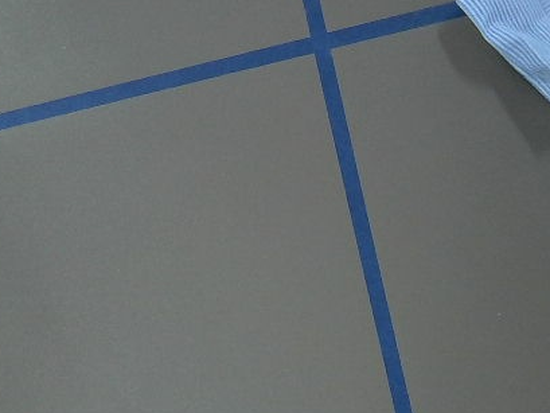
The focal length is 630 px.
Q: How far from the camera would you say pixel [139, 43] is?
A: Maybe 15.6 inches.
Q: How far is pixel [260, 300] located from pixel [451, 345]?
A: About 4.6 inches apart.
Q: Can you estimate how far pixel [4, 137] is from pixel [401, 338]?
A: Just about 10.8 inches.
